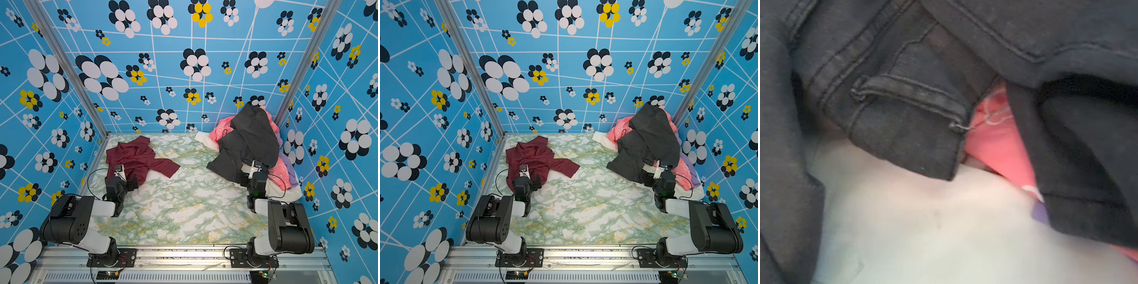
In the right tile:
Give the 3D distance separating the spot at (1118, 105) and the white cloth seen at (929, 268). A rough figure will do.
=> 97mm.
From the camera's point of view, is the white cloth seen at (929, 268) more than 80mm away? Reply YES or NO.
=> YES.
What's the range from the camera to the spot at (1118, 105)? A rough figure will do.
=> 138mm.
Looking at this photo, what's the depth of the spot at (954, 29)? A rough figure will do.
=> 184mm.
What's the camera depth reading for the spot at (762, 26)? A rough figure will do.
=> 153mm.
What distance is the spot at (948, 225) from the camera at? A rough figure will do.
=> 174mm.
Depth of the spot at (883, 254) minus depth of the spot at (1108, 162)? A rough figure will do.
=> 32mm.
Could you tell me how far apart the spot at (954, 29) and the spot at (948, 225) really are? A rough figure will do.
=> 93mm.
